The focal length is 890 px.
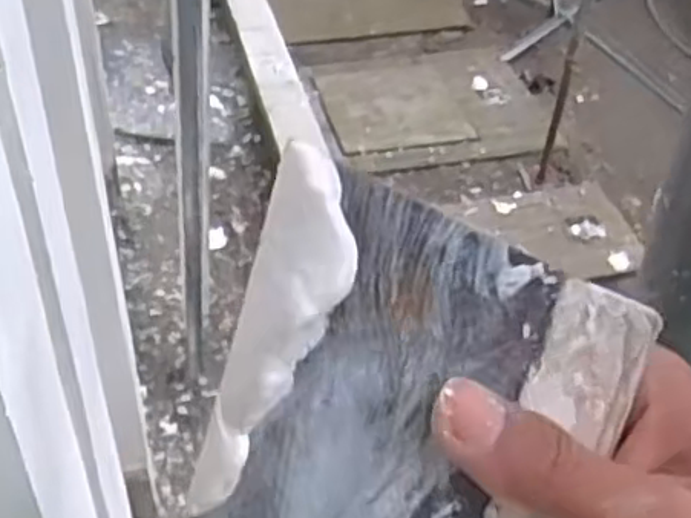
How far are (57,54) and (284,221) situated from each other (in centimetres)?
80.8

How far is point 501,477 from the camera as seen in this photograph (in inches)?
8.08

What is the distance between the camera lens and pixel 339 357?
214mm

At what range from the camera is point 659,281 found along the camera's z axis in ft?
1.153

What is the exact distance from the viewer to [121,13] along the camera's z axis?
8.274 feet

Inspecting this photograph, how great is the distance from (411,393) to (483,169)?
270.8 centimetres

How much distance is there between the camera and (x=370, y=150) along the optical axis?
288.2 cm

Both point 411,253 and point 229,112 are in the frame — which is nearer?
point 411,253

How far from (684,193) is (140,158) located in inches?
76.19

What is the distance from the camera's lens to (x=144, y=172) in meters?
2.126

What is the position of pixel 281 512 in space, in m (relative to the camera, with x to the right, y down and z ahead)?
(-0.015, 0.059, 0.218)

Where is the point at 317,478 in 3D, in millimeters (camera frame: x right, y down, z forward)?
(-6, 52, 218)

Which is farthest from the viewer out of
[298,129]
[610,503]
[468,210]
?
[468,210]

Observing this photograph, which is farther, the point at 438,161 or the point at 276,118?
the point at 438,161

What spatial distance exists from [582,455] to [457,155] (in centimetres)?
272.3

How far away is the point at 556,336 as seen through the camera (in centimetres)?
22.0

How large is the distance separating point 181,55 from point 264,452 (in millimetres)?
1295

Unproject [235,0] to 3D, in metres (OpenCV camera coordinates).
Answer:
(-0.311, -0.726, 2.472)

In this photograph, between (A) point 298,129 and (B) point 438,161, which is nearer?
(A) point 298,129

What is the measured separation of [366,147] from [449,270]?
2.689 meters

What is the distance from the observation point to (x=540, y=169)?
9.225 feet

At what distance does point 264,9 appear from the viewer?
7.983 ft

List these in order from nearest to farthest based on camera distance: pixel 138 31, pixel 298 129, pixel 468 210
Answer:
pixel 298 129, pixel 138 31, pixel 468 210
